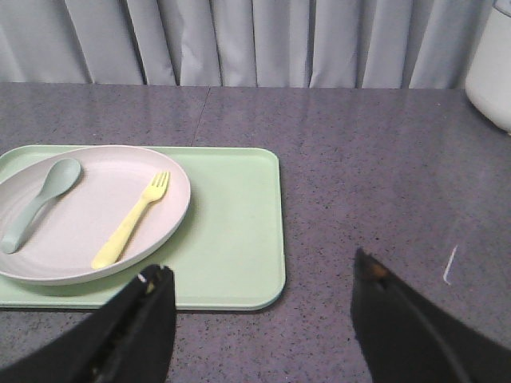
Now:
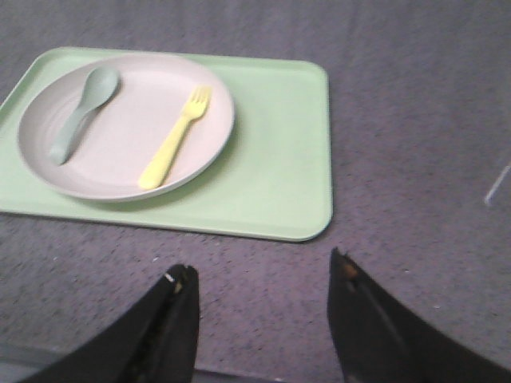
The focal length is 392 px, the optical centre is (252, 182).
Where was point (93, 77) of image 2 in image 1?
[55, 169]
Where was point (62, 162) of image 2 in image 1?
[14, 250]
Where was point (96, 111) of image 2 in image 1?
[56, 199]
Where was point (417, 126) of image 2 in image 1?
[364, 198]
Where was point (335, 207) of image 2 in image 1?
[290, 274]
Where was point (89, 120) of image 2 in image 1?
[48, 208]
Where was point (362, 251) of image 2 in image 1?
[317, 315]
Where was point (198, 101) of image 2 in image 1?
[158, 185]
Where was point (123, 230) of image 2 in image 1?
[71, 315]
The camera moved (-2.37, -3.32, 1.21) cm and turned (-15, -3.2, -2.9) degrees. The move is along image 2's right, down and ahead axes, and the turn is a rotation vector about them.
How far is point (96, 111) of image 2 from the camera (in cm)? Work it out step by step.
In image 1: (56, 199)
Lens distortion: small
Corrected for the turn = (56, 199) rotated by (15, 3.2, 2.9) degrees = (80, 86)
Shift in y = 86 - 111 = -25 px
Pixels from centre = 86 - 182 = -96 px
Depth = (focal length · move down - pixels from centre · move ahead) / shift = (392 · (-3.32) - (-96) · 1.21) / (-25) = (-1301.44 - (-116.16)) / (-25) = -1185.28 / (-25) = 47.4 cm
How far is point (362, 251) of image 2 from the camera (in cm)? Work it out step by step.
In image 1: (317, 315)
Lens distortion: small
Corrected for the turn = (317, 315) rotated by (15, 3.2, 2.9) degrees = (332, 212)
Shift in y = 212 - 251 = -39 px
Pixels from centre = 212 - 182 = 30 px
Depth = (focal length · move down - pixels from centre · move ahead) / shift = (392 · (-3.32) - 30 · 1.21) / (-39) = (-1301.44 - 36.3) / (-39) = -1337.74 / (-39) = 34.3 cm
